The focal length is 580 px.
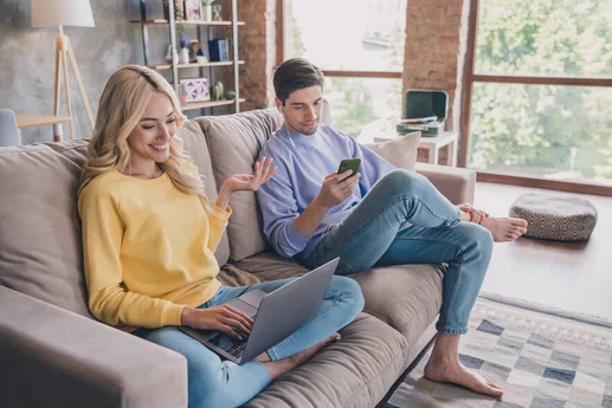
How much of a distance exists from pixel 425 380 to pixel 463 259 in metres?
0.43

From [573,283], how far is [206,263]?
6.52 feet

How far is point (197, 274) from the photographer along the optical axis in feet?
4.81

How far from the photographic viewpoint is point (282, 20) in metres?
5.62

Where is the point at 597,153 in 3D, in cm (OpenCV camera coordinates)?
(223, -39, 447)

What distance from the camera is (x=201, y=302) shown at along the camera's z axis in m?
1.46

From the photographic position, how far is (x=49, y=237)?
130cm

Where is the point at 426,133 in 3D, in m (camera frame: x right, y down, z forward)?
(0.83, -0.49, 3.99)

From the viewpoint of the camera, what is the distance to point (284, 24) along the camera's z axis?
5.63 metres

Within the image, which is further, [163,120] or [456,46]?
[456,46]

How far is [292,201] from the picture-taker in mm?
1926

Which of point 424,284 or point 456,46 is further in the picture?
point 456,46

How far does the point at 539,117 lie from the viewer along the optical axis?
4619 mm

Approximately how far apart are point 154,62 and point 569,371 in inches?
167

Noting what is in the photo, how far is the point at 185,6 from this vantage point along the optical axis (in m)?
4.98

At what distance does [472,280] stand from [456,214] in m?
0.22

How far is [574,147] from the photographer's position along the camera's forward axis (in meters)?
4.55

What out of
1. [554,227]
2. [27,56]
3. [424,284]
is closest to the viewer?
[424,284]

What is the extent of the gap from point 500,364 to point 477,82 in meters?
3.22

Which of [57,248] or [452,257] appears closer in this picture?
[57,248]

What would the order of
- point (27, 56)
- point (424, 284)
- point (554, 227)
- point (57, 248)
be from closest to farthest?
point (57, 248)
point (424, 284)
point (554, 227)
point (27, 56)

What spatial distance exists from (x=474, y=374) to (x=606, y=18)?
3.49 meters

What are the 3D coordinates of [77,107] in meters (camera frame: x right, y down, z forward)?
(-1.81, -0.77, 4.58)
